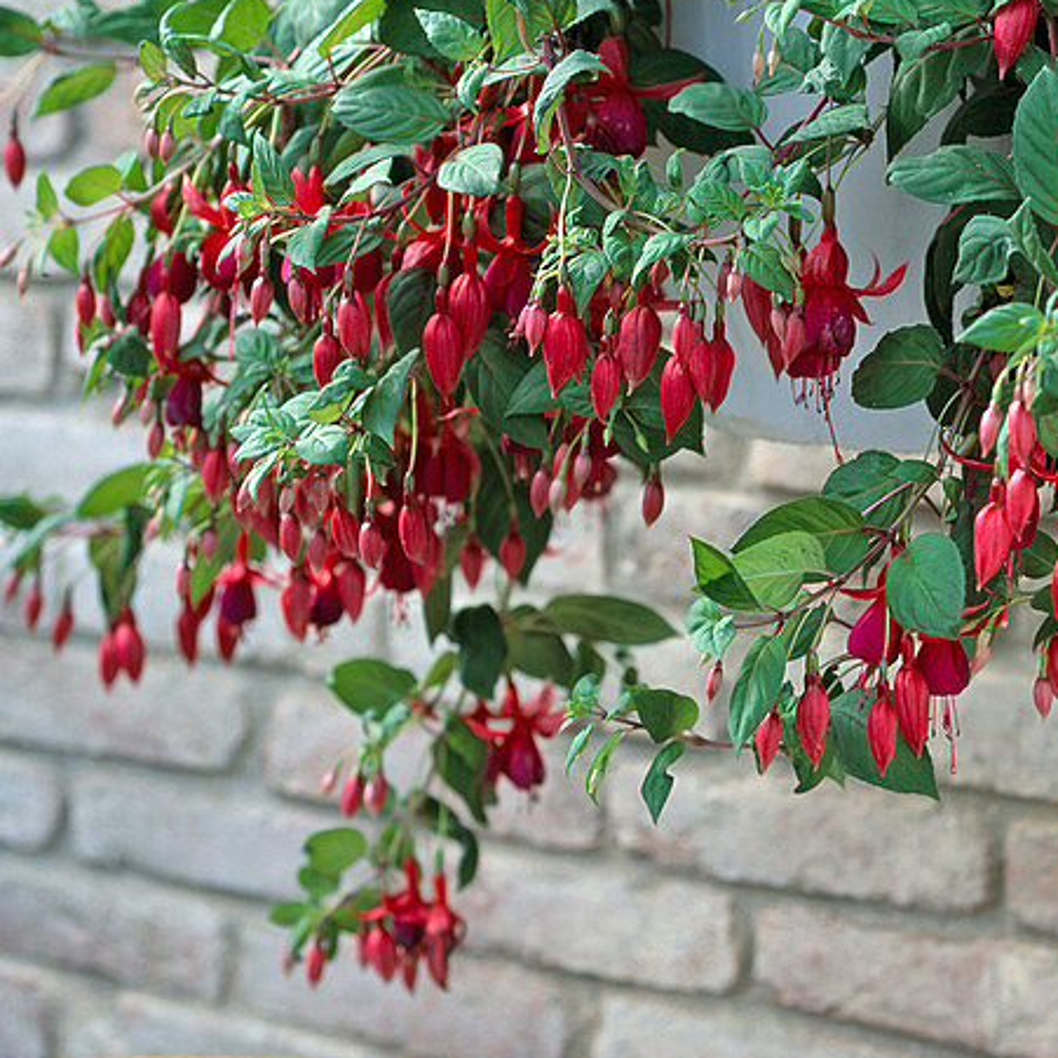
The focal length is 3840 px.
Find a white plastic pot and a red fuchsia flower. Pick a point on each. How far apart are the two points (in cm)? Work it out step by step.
White plastic pot: at (859, 188), depth ~ 125.5 cm
Red fuchsia flower: at (826, 313), depth ~ 117.5 cm
Gap across the image ~ 4.5 cm
Depth gap = 125.5 - 117.5 = 8.0 cm
Total distance = sqrt(gap across the image**2 + depth gap**2) = sqrt(4.5**2 + 8.0**2) = 9.2 cm
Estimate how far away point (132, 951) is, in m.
2.029
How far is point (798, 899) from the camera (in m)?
1.791
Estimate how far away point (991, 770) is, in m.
1.721
